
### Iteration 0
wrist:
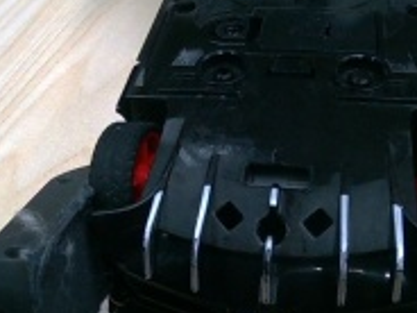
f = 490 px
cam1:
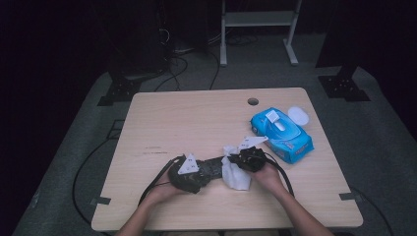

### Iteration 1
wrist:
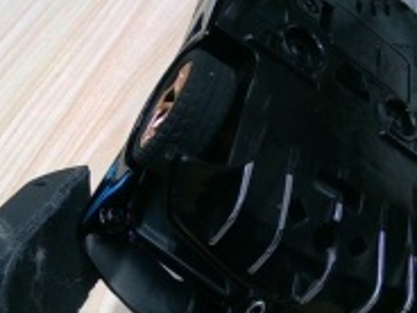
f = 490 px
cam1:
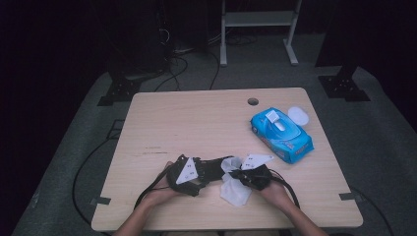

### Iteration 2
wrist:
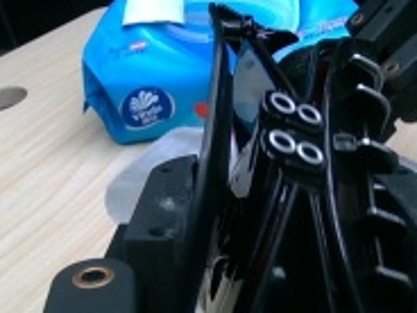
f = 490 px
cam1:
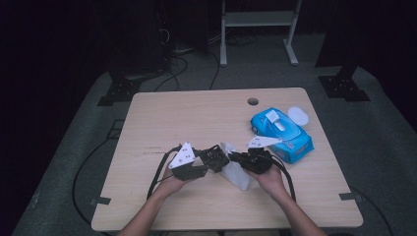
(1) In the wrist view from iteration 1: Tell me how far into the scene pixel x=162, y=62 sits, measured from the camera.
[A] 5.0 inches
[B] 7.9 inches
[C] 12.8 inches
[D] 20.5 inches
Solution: B
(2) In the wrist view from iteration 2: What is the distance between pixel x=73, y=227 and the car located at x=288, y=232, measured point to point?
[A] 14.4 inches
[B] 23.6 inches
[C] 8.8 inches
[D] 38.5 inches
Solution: C
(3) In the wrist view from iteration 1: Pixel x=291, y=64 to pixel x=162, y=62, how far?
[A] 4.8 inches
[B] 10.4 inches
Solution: A
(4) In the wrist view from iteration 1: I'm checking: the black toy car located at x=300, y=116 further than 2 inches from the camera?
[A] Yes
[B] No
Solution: A
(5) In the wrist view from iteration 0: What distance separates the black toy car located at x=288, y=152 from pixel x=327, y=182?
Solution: 0.3 inches
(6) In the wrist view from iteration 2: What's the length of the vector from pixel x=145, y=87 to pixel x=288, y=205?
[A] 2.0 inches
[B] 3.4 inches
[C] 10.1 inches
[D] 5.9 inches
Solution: C
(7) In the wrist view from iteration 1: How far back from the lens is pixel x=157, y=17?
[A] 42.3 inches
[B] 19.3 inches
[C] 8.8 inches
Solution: C
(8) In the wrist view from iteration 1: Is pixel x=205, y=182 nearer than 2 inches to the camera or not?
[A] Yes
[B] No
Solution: B
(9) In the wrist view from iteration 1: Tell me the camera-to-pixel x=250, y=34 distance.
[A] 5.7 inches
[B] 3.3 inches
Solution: B
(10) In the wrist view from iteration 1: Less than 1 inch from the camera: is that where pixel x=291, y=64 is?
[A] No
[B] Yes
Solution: A
